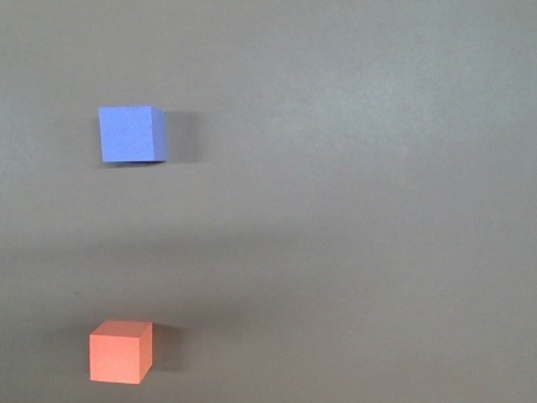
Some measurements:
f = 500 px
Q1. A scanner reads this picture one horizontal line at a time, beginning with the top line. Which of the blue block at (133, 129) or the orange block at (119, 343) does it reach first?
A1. the blue block

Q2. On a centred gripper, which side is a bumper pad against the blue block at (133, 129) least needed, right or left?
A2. right

